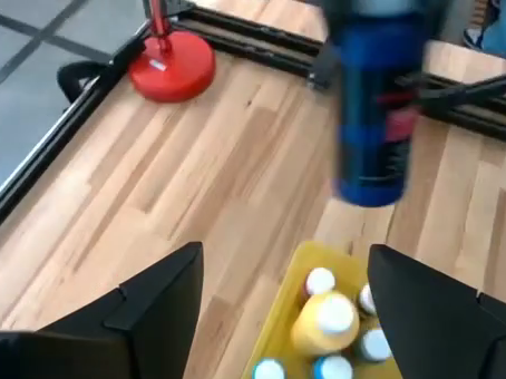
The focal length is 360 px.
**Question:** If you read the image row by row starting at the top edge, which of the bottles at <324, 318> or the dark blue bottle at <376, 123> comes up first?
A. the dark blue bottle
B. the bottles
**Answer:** A. the dark blue bottle

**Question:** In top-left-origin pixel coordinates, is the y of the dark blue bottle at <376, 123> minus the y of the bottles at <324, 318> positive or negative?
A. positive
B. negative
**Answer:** B. negative

